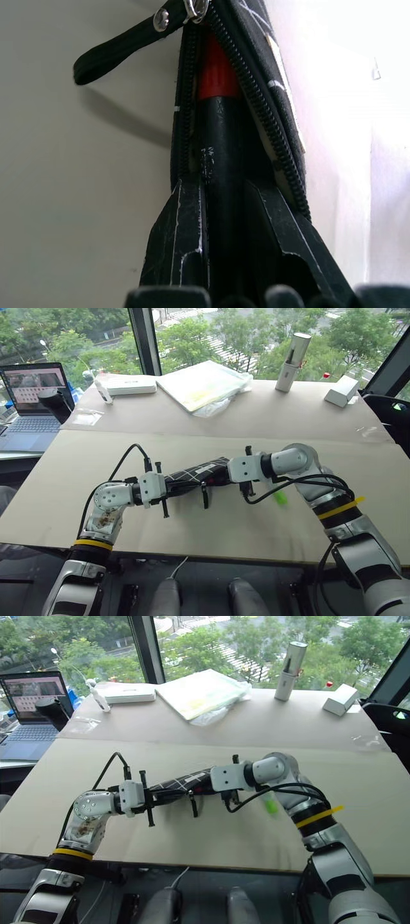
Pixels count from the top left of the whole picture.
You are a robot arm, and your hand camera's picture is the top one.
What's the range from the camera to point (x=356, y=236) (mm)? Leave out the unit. 253
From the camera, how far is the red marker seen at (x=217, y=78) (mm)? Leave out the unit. 96
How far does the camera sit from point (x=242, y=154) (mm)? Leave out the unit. 91
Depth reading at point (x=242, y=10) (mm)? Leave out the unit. 84
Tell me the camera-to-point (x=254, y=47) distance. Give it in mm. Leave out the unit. 79
